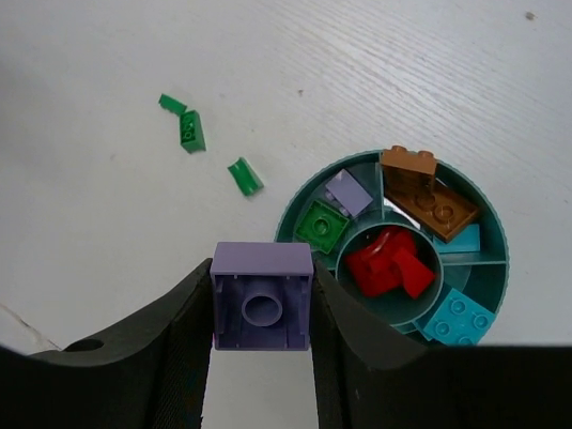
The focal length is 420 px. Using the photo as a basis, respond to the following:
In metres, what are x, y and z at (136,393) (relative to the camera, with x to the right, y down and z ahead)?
(-0.023, 0.028, 0.064)

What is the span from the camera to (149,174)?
394 millimetres

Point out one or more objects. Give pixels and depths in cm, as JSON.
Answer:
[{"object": "bowl", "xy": [501, 253], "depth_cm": 26.1}, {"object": "purple lego", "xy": [262, 306], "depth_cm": 13.7}, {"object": "brown lego", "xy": [424, 194], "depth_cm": 29.8}]

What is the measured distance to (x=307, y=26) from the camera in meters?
0.358

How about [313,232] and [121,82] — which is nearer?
[313,232]

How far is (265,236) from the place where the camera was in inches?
14.93

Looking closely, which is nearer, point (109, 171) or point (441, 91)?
point (441, 91)

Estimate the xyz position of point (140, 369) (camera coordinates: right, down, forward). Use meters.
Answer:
(-0.023, 0.025, 0.066)

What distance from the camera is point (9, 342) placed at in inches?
16.97

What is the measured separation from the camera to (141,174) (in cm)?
39.5

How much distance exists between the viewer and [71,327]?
0.422 metres

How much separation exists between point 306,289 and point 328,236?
19.2 cm

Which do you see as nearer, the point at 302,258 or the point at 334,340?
the point at 334,340

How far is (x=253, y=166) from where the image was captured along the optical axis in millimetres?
376

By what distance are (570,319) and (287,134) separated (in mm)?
281

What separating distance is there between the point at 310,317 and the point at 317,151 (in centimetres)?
25.1

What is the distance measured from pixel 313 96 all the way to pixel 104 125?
201 millimetres

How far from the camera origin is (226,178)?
0.381 meters
